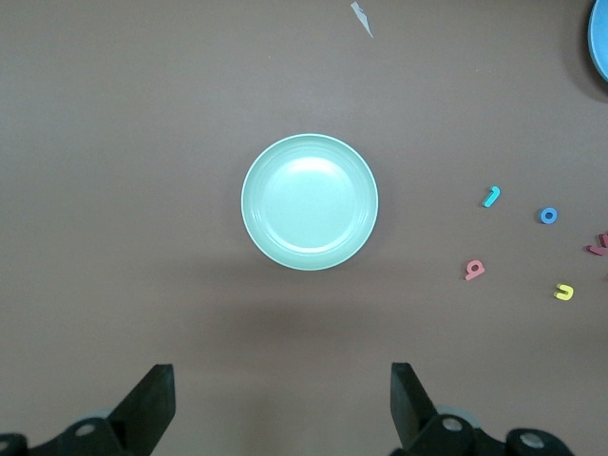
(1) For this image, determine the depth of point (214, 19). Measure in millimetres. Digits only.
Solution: 518
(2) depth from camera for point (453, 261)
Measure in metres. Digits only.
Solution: 0.573
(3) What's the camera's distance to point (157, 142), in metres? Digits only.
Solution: 0.541
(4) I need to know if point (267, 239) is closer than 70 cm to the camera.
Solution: Yes.
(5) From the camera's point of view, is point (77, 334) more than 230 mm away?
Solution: Yes.
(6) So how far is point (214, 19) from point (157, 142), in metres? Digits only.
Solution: 0.192
